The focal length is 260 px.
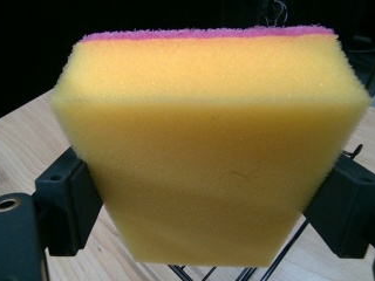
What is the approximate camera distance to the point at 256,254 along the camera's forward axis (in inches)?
4.03

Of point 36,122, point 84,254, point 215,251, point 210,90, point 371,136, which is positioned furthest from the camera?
point 36,122

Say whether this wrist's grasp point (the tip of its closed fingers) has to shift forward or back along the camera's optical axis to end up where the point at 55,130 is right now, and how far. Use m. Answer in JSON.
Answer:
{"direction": "forward", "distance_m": 0.274}

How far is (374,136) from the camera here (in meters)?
0.309

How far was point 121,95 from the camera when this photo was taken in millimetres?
47

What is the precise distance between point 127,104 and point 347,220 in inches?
2.45

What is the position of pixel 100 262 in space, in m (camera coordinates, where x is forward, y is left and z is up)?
(0.238, 0.083, -0.117)

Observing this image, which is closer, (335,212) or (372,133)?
(335,212)

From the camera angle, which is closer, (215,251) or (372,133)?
(215,251)

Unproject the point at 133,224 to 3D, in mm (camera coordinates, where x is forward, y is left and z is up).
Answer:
(86, 19, -28)

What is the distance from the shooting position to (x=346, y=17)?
1.186 m

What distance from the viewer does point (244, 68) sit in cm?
4.9

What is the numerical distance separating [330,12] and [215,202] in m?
1.527

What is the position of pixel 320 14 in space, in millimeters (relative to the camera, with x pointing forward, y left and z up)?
(1343, -688, 655)

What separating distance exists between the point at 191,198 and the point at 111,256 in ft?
0.689

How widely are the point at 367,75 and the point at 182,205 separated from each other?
170.6 centimetres

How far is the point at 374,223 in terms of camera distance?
6.6 cm

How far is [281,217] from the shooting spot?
0.075 m

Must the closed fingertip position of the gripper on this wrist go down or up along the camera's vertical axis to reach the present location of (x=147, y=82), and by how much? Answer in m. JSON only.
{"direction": "up", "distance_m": 0.017}

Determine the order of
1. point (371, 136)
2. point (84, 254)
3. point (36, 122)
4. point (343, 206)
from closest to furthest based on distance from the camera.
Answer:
point (343, 206), point (84, 254), point (371, 136), point (36, 122)

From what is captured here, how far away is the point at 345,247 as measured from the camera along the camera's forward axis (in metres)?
0.069

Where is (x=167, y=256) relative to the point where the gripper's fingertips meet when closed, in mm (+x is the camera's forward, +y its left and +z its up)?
(0, 13, -45)

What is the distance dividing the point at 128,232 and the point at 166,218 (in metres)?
0.021

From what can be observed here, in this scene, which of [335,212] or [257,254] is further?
[257,254]

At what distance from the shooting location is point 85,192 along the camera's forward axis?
0.067 m

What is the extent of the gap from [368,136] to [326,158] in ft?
1.037

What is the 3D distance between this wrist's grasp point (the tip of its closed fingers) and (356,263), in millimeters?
196
